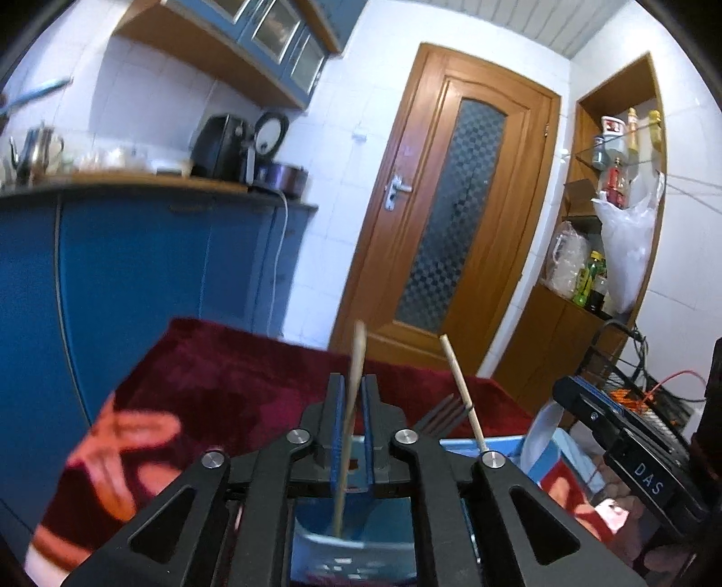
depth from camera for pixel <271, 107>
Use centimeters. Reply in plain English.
Pixel <271, 107> lies at roughly 122.1 cm from the camera.

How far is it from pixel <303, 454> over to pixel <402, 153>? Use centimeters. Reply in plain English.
distance from pixel <303, 454> to pixel <402, 153> is roughly 141.3 cm

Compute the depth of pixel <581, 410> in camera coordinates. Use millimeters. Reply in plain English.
Pixel <581, 410> appears at a camera distance of 117 mm.

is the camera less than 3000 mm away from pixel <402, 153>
yep

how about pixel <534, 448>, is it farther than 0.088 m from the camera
yep

